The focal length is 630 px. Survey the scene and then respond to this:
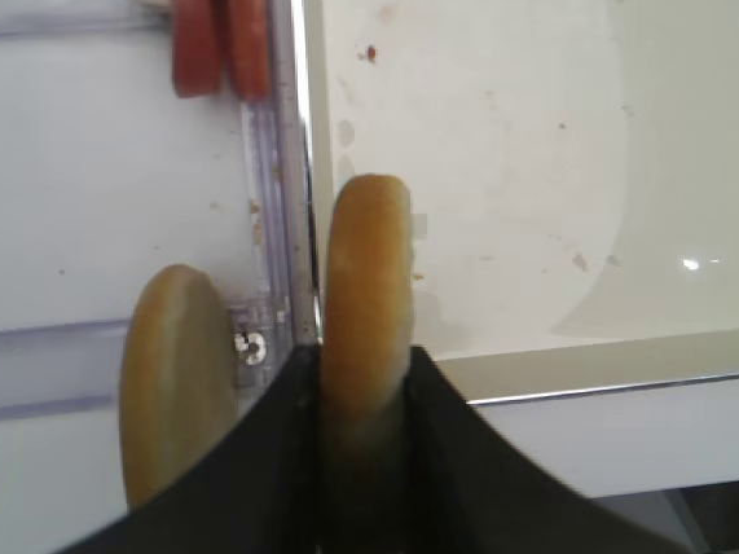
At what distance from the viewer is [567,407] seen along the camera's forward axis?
27.5 cm

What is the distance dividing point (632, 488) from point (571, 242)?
0.115 metres

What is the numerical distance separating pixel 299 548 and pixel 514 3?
0.701ft

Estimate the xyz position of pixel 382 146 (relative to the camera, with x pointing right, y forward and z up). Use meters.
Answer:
(0.005, 0.240, 0.050)

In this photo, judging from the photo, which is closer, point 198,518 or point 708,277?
point 198,518

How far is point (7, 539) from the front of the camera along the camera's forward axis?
0.260 metres

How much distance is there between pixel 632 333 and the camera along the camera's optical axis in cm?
26.8

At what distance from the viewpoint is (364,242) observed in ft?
0.337

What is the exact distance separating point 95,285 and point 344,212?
0.552 feet

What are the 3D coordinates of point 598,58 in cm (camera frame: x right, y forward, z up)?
(8.7, 24.1, 8.3)

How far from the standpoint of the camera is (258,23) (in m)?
0.168

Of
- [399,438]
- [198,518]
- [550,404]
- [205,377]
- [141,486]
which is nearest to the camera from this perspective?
[198,518]

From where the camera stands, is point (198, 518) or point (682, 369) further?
point (682, 369)

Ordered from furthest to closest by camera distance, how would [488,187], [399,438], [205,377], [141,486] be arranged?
1. [488,187]
2. [205,377]
3. [141,486]
4. [399,438]

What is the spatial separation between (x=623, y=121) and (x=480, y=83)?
58 millimetres

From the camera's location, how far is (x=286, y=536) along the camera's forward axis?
0.066 metres

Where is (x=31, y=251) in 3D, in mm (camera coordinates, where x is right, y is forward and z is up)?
(-127, 237, 10)

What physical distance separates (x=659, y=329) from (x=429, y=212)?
11.0 centimetres

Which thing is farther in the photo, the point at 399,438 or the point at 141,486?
the point at 141,486

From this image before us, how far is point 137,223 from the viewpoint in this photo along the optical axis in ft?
0.784

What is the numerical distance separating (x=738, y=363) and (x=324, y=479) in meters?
0.224

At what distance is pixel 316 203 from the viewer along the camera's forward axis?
243mm

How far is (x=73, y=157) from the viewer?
23.1 centimetres
